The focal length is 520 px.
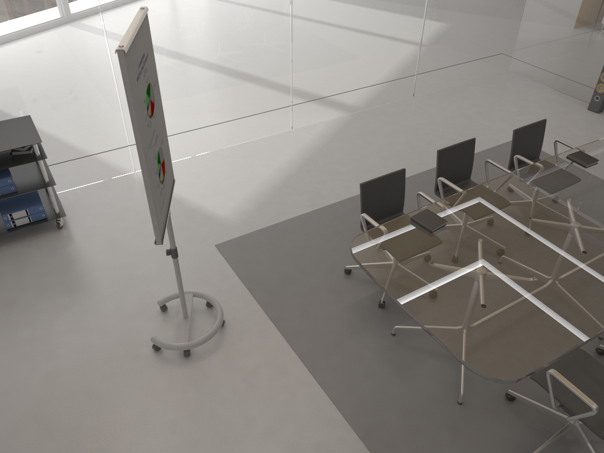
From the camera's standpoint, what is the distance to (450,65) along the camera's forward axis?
7029mm

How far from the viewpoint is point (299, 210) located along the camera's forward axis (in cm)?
487

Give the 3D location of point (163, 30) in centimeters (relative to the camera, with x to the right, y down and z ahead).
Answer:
(-127, -179, 478)

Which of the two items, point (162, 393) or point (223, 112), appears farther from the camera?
point (223, 112)

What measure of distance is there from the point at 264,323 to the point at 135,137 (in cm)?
180

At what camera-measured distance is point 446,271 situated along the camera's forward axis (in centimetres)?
314

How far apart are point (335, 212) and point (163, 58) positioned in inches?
85.6

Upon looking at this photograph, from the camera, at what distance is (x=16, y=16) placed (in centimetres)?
413

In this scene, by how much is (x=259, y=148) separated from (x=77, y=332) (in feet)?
9.50

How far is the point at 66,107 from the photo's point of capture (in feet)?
15.4

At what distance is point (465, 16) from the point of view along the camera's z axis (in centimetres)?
669

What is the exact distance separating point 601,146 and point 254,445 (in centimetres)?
368

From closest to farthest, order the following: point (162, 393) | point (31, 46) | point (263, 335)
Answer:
point (162, 393) → point (263, 335) → point (31, 46)

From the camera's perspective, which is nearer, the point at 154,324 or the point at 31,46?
the point at 154,324

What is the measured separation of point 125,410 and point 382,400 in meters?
1.58

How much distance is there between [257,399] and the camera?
326cm

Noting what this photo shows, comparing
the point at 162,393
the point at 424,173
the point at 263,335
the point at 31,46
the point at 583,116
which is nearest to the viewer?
the point at 162,393

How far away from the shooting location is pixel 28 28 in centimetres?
421

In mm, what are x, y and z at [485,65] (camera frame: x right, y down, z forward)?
(2588, -2279, 7391)

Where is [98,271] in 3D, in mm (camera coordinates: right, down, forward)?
(-1624, 361, 4181)

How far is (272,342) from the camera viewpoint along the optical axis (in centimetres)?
363

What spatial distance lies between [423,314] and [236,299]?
5.21 ft

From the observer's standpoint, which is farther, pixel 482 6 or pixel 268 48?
pixel 482 6
